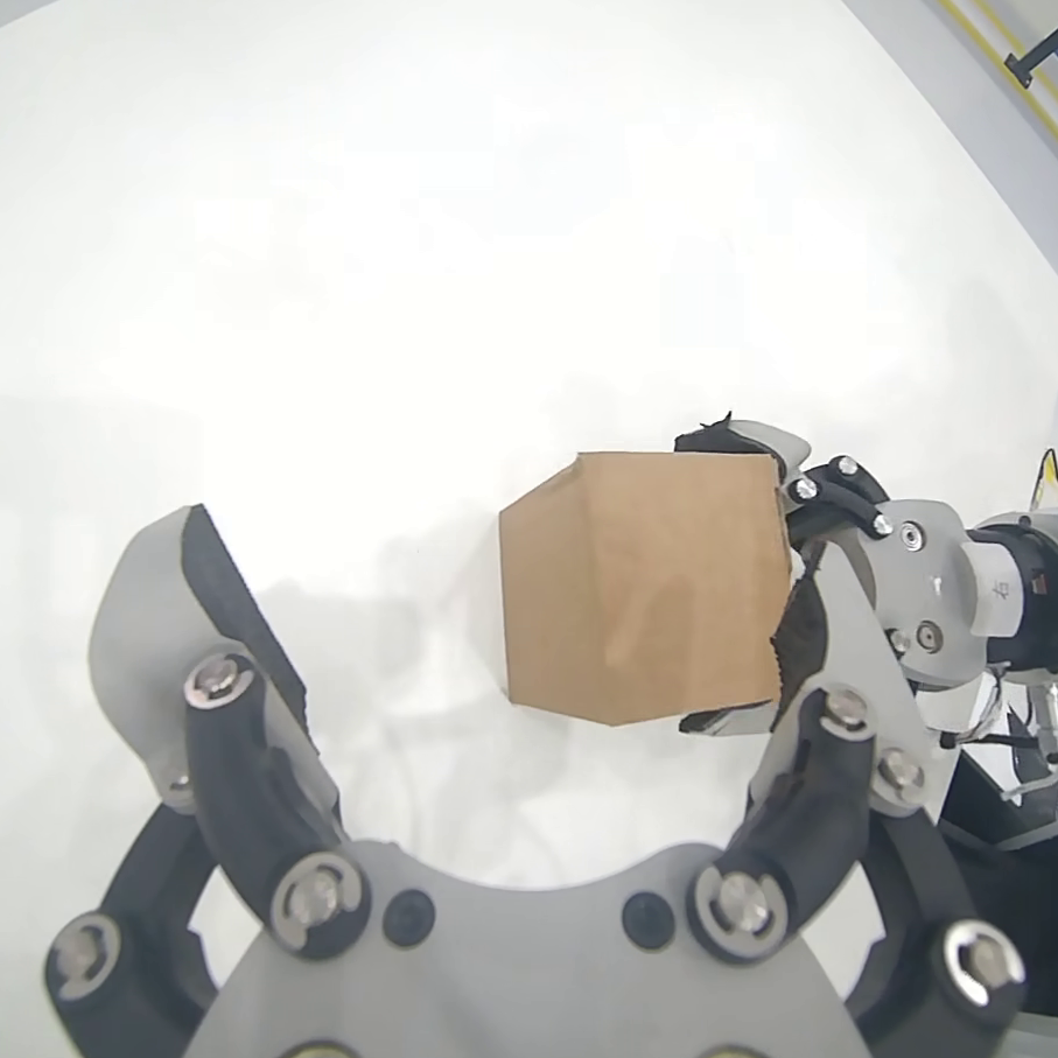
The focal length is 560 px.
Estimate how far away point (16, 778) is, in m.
0.160
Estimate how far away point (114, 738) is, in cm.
17.3
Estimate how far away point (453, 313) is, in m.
0.252
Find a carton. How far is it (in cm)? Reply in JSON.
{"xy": [638, 589], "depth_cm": 16.8}
